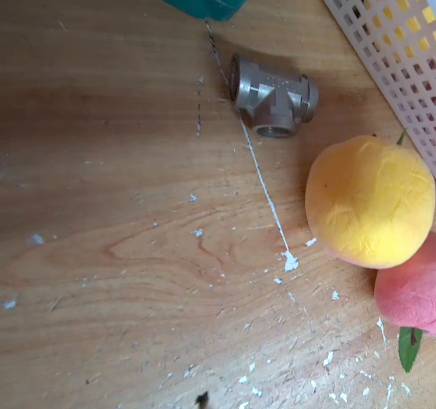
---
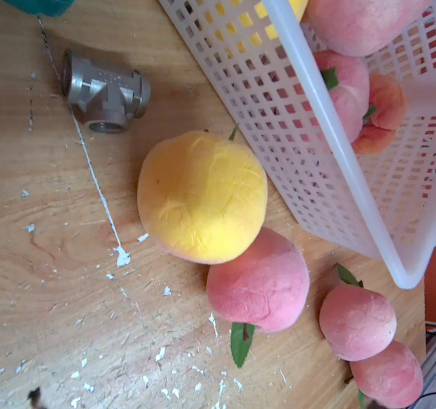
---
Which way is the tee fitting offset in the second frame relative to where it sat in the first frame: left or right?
Left.
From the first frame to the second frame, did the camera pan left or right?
Right.
